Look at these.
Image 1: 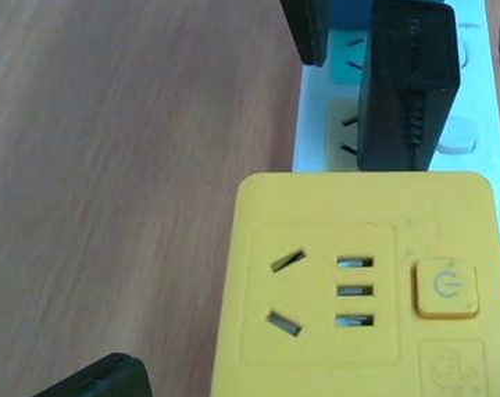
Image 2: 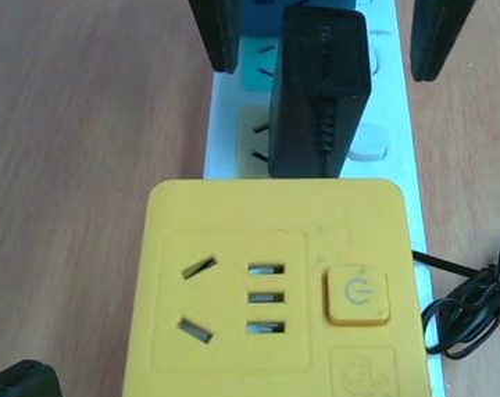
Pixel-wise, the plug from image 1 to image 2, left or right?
left
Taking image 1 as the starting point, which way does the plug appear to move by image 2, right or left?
left
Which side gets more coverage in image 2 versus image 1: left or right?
right
